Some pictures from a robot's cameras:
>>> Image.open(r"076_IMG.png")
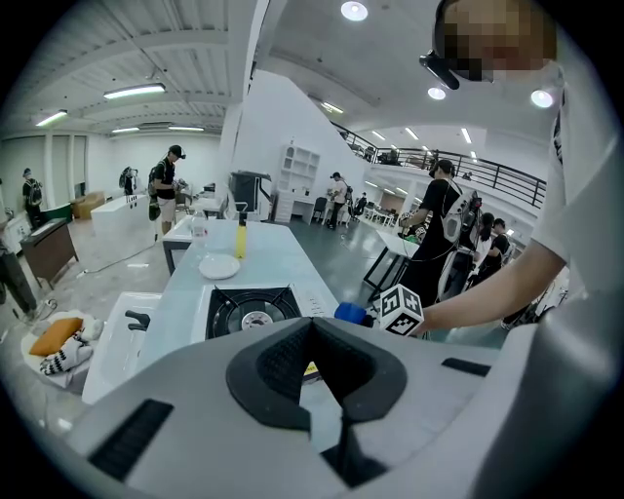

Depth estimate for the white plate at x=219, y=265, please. 0.5 m.
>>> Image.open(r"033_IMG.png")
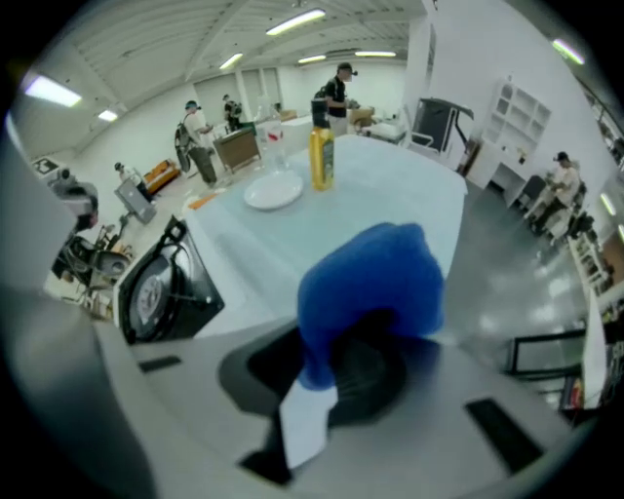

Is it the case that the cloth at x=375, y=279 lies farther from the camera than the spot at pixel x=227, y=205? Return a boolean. False
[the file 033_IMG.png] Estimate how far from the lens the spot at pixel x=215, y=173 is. 2.4 m.
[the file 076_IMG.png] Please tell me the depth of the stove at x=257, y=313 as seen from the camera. 0.3 m.
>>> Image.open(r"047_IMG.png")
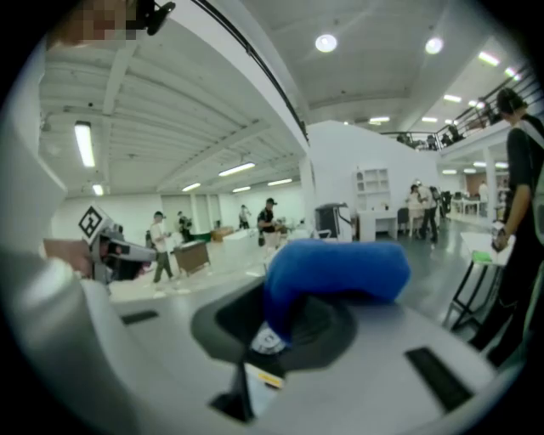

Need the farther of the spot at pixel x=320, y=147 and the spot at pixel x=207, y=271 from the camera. The spot at pixel x=320, y=147.
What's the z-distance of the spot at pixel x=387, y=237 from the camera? 2.7 m.
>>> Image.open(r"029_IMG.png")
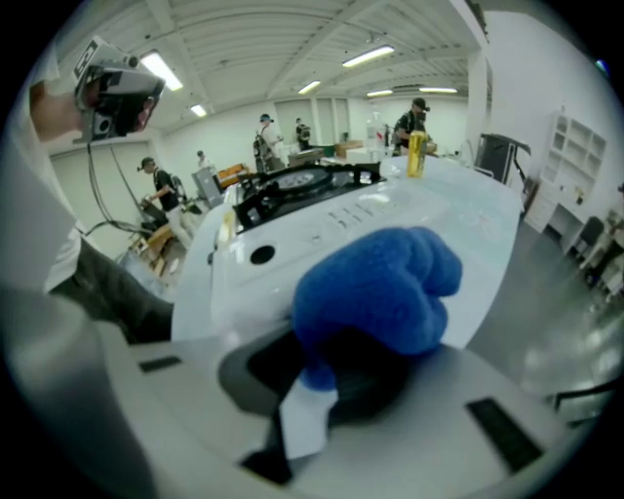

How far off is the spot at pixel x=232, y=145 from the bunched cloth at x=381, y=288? 6.0 m.
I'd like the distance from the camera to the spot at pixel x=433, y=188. 0.3 m.
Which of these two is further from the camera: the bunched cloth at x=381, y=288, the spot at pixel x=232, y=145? The spot at pixel x=232, y=145.
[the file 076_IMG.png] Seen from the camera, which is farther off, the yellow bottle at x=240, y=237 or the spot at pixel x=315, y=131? The spot at pixel x=315, y=131.
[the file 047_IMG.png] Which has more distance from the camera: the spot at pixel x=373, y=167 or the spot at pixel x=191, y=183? The spot at pixel x=191, y=183.
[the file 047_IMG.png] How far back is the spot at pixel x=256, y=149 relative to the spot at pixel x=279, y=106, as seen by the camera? 1.4 m.
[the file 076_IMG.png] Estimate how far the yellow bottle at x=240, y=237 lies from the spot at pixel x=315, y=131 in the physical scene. 4.0 m.
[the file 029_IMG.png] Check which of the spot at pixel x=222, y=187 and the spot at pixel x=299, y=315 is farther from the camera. The spot at pixel x=222, y=187.
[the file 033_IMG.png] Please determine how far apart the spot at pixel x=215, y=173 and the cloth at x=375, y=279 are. 3.4 m.
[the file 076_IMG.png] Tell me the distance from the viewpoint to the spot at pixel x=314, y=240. 3.1 m.
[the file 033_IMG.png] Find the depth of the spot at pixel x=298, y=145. 3.2 m.
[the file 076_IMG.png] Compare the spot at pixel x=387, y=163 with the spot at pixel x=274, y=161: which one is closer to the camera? The spot at pixel x=274, y=161.
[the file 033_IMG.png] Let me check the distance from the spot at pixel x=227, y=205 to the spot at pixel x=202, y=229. 0.1 m.
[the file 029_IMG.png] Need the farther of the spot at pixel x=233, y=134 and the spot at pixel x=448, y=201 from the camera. The spot at pixel x=233, y=134.
